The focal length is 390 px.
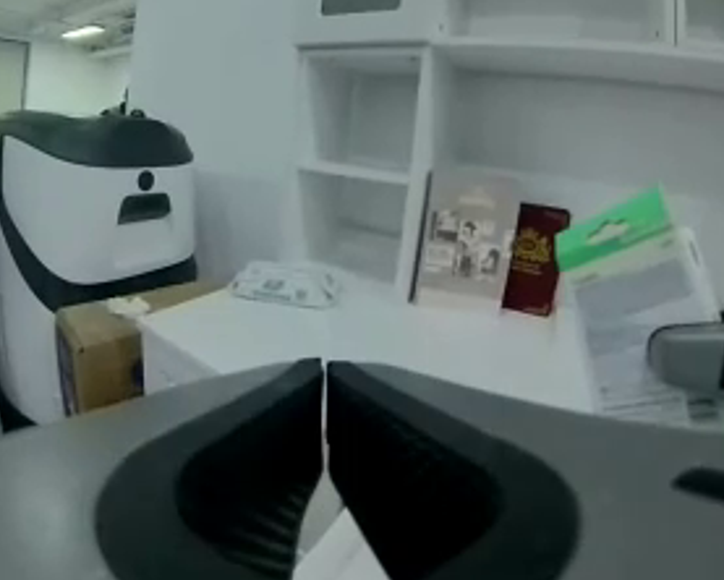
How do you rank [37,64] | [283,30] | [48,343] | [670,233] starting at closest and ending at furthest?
[670,233], [48,343], [283,30], [37,64]

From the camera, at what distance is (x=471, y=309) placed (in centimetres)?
81.9

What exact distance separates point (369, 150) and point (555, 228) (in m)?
0.495

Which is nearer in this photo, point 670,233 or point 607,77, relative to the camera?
point 670,233

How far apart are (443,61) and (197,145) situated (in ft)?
3.394

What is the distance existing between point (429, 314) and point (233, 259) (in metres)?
0.840

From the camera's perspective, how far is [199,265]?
1.491 metres

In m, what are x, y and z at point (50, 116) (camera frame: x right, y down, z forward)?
(-0.816, -0.403, 0.776)

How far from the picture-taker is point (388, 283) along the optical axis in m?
0.933

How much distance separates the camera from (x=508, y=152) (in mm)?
843

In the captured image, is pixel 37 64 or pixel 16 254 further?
pixel 37 64

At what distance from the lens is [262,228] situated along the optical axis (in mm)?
1276

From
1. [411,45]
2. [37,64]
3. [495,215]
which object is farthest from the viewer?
[37,64]

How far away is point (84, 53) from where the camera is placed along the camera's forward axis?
386.8cm

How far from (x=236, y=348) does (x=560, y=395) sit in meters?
0.472

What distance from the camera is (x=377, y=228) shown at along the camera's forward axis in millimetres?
1047

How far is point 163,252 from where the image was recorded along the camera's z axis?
107.6 centimetres

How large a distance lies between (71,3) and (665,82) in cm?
565.1

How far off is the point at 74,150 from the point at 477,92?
98.6cm

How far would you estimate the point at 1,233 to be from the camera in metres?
0.808

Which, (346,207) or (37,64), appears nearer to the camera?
(346,207)

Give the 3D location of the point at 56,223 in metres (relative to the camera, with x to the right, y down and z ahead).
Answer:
(-0.734, -0.117, 0.792)

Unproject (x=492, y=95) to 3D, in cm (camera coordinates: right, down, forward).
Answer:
(31.3, -43.0, 81.4)
